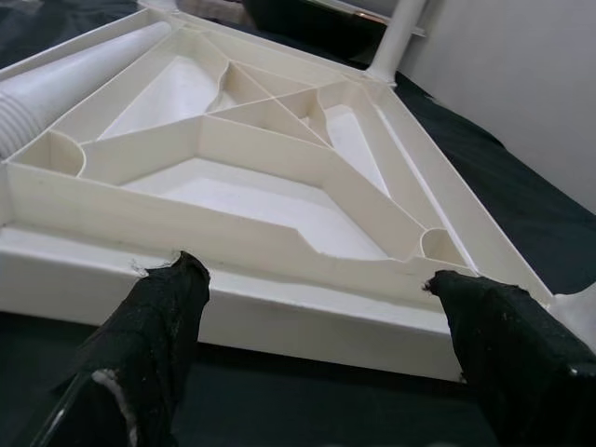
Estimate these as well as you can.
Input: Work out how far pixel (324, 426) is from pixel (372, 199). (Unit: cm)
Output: My estimate is 12.8 cm.
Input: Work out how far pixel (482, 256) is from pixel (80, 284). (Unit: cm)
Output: My estimate is 18.6 cm.
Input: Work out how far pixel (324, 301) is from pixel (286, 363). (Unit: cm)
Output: My estimate is 2.9 cm.
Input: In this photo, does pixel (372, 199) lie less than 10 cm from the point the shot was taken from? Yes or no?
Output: no
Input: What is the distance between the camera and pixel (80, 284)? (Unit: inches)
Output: It's 4.9 in away.
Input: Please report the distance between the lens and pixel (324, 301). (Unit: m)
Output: The depth is 0.142 m.
